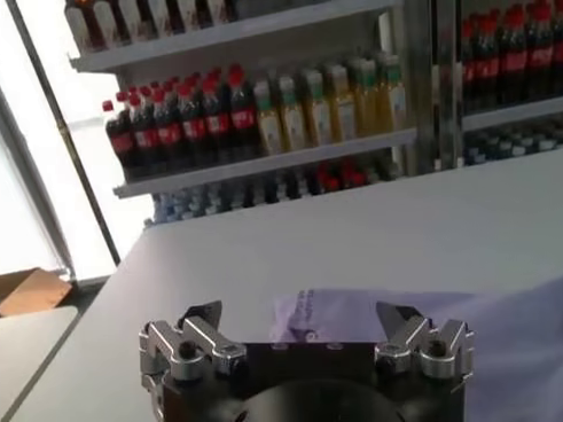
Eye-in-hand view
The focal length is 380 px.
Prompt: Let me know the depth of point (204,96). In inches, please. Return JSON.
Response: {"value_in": 41.2}

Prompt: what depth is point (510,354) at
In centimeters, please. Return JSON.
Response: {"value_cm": 26.8}

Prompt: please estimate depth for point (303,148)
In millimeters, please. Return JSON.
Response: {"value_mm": 1097}

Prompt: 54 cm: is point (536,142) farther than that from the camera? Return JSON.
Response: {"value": true}

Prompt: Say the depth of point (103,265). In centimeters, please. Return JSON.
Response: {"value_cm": 198.9}

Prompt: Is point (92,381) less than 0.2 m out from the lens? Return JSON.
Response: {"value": false}

